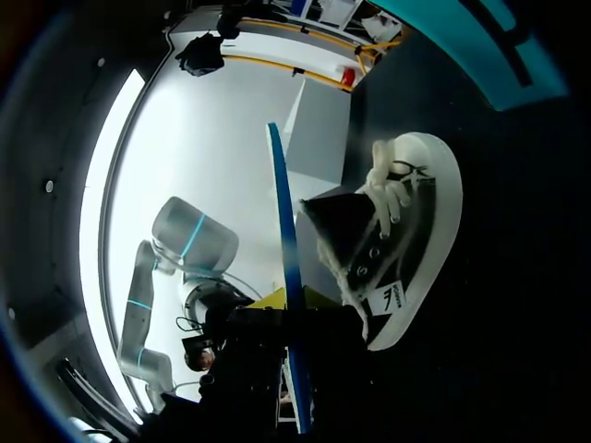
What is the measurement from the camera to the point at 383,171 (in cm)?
16.4

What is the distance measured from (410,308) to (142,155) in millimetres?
2160

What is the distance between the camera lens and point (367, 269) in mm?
149

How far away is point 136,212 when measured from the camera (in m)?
1.426

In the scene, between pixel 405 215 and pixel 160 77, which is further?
pixel 160 77

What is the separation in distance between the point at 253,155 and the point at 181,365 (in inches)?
98.08

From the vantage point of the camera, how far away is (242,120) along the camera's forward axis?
62.14 inches

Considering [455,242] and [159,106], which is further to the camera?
[159,106]

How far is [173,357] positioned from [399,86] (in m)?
2.755

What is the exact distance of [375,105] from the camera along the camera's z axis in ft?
1.093

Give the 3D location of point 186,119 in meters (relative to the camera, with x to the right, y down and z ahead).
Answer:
(-1.039, -0.947, 1.464)

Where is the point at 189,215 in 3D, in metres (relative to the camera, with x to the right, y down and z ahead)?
(-0.167, -0.006, 0.274)

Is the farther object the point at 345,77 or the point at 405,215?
the point at 345,77

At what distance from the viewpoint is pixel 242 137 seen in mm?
1590

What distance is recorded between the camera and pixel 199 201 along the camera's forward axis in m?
1.550

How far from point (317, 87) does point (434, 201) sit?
464 millimetres

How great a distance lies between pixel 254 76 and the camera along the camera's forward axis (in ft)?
5.137

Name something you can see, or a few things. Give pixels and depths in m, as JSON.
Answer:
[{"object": "shoe", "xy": [411, 226], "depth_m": 0.146}]
